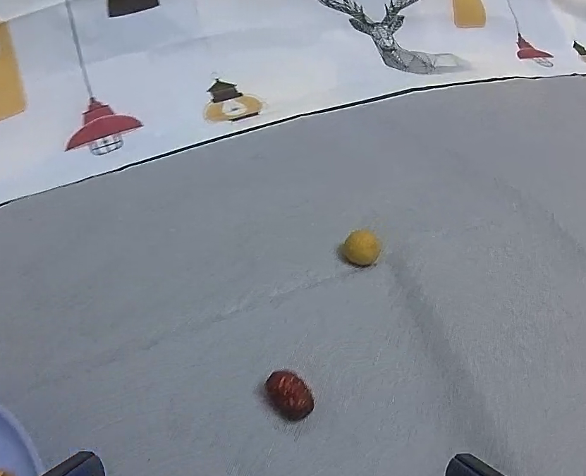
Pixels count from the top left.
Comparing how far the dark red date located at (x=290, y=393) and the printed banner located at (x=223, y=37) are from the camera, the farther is the printed banner.
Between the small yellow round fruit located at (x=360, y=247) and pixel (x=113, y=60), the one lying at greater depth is pixel (x=113, y=60).
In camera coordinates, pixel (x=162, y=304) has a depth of 353 mm.
